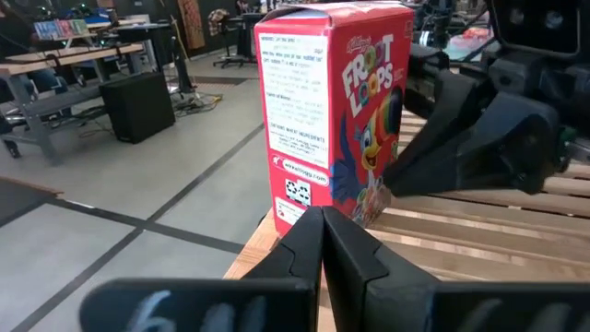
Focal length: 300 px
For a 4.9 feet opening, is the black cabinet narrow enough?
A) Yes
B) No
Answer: A) Yes
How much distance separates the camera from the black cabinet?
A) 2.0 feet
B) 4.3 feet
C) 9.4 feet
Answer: C) 9.4 feet
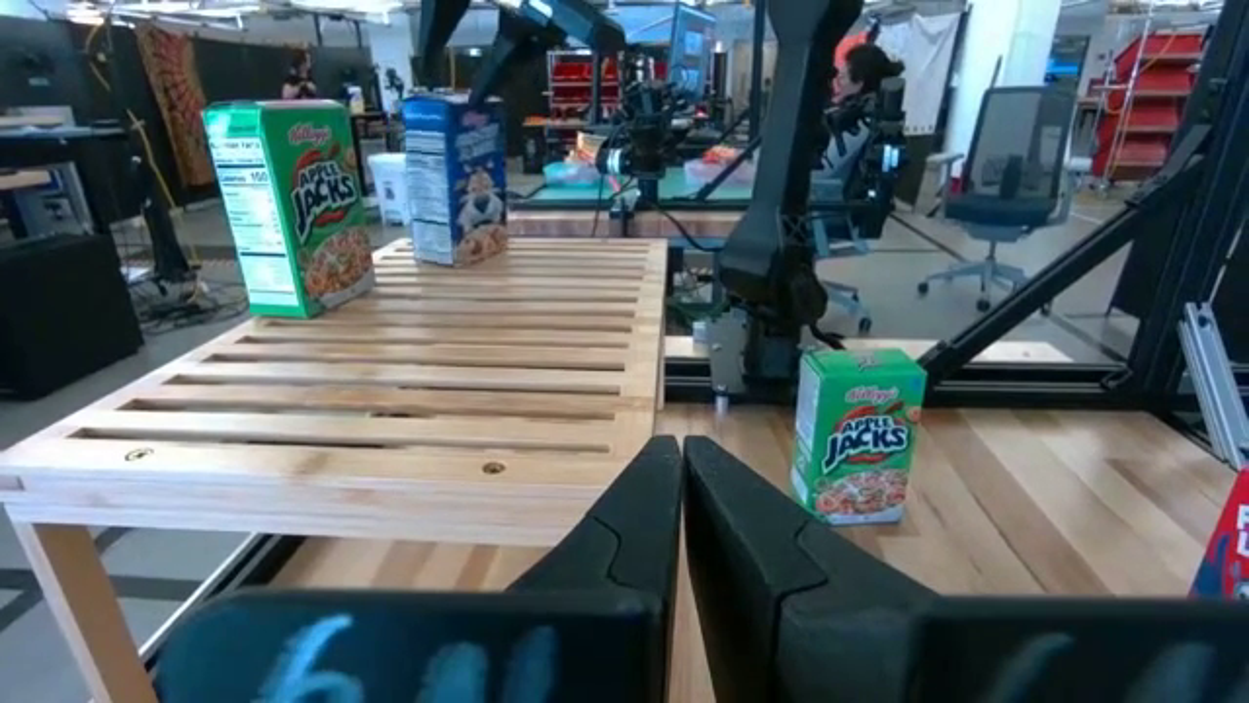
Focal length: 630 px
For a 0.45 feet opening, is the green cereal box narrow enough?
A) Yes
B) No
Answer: A) Yes
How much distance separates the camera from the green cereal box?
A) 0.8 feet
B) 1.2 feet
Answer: B) 1.2 feet
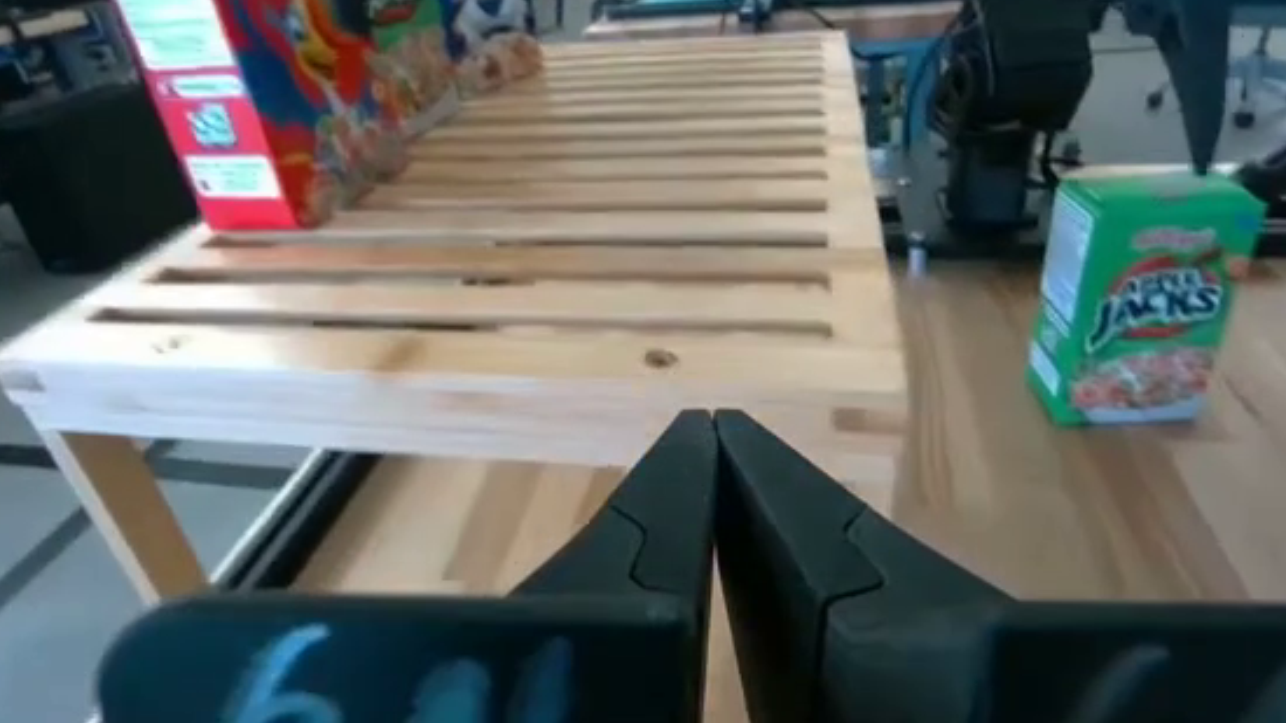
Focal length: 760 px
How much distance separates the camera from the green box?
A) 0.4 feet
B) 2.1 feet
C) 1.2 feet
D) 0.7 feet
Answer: C) 1.2 feet
